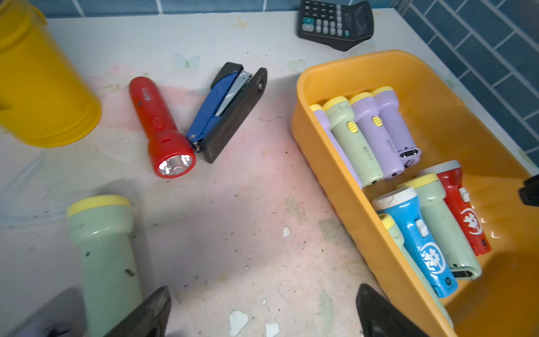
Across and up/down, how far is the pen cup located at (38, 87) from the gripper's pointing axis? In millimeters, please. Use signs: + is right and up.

-205, 81

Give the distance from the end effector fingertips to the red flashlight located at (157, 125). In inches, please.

8

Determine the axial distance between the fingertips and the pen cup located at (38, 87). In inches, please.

5

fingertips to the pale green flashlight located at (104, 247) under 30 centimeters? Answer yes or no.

Yes

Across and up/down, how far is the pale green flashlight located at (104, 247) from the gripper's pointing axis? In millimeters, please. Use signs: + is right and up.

-133, -30

